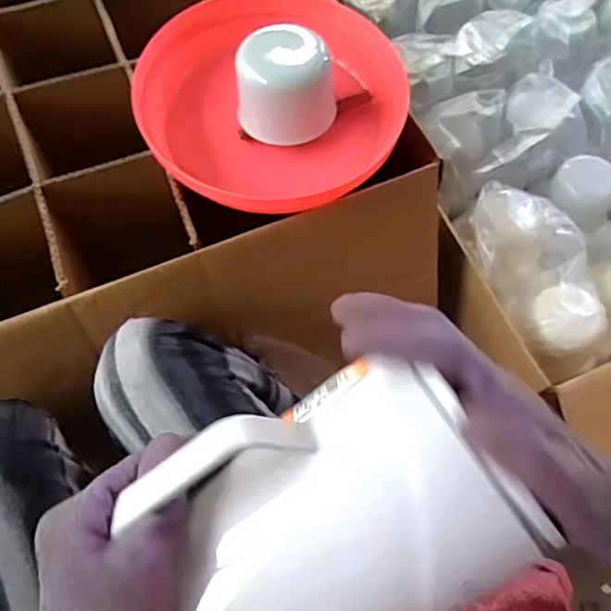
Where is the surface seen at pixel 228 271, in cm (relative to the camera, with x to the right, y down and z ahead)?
(-6.8, -3.0, 48.4)

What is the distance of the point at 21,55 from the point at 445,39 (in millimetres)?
547

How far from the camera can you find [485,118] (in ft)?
2.33

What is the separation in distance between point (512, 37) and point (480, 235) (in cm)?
34.3

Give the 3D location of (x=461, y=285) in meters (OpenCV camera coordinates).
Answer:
(0.181, -0.023, 0.642)

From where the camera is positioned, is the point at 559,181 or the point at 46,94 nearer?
the point at 46,94

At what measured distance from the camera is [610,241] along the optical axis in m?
0.72

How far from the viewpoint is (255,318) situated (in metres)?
0.53

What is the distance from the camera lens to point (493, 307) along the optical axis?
604 millimetres

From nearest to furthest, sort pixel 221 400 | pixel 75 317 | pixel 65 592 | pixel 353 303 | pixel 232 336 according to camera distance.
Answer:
1. pixel 65 592
2. pixel 353 303
3. pixel 221 400
4. pixel 75 317
5. pixel 232 336

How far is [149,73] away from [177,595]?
40.7 cm

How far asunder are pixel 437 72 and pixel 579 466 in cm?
64.7

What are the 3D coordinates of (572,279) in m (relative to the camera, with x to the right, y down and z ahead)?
(0.311, -0.031, 0.644)

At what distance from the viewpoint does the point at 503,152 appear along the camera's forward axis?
2.315ft

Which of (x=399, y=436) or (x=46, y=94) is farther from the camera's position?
(x=46, y=94)

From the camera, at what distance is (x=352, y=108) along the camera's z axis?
1.680 feet

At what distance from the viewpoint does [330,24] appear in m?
0.51

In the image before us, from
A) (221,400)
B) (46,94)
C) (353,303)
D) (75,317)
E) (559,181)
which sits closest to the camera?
(353,303)

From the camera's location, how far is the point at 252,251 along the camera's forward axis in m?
0.48

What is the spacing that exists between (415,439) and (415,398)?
1.7 cm

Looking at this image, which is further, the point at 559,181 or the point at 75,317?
the point at 559,181

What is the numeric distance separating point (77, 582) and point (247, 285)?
31.0 centimetres

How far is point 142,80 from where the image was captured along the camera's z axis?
470 millimetres
